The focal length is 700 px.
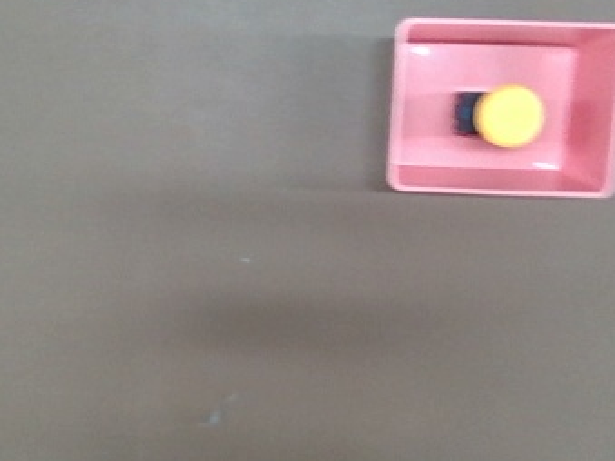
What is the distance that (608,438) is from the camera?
22.93 inches

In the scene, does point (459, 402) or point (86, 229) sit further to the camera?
point (459, 402)

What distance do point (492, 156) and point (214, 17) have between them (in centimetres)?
22.9

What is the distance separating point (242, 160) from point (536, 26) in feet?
0.724

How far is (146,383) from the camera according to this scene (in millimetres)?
562

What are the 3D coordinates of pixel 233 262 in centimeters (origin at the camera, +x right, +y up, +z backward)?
(-5.9, -2.5, -54.4)

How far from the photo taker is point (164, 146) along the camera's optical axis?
525 mm

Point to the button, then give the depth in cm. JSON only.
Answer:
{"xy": [510, 115], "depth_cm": 45.0}

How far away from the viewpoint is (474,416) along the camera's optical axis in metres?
0.575

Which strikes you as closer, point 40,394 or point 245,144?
point 245,144

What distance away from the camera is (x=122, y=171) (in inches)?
20.78

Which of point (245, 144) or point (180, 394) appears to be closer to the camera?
point (245, 144)

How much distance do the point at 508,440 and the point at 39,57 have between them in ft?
1.560

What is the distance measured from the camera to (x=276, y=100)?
0.522 metres

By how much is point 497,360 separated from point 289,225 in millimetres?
197

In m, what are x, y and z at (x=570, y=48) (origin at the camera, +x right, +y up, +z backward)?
(0.187, 0.131, -0.518)

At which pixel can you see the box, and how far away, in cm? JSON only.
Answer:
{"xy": [418, 115], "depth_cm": 52.6}

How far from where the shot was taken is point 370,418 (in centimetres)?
57.4

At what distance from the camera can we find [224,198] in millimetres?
535
